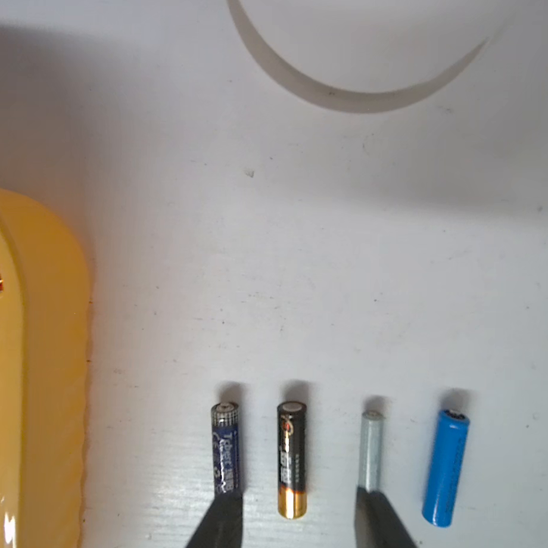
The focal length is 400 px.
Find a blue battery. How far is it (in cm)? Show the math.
Pixel: (450, 439)
Opposite edges: (435, 525), (455, 411)
Size in pixels = √((455 − 435)² + (525 − 411)²) = 116 px
Physical size ≈ 5.2 cm
Depth = focal length × physical size / size in pixels = 400 × 5.2 / 116 = 17.9 cm
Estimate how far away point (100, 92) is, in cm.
18.5
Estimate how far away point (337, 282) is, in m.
0.190
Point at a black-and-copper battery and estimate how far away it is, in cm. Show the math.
Pixel: (291, 410)
Opposite edges: (291, 401), (292, 518)
Size in pixels = √((292 − 291)² + (518 − 401)²) = 117 px
Physical size ≈ 5.2 cm
Depth = focal length × physical size / size in pixels = 400 × 5.2 / 117 = 17.8 cm
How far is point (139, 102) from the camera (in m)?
0.185
